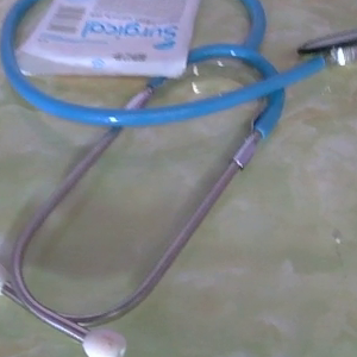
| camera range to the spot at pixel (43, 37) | 266 millimeters |
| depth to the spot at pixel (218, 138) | 230 millimeters |
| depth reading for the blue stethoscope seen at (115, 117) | 216 millimeters |
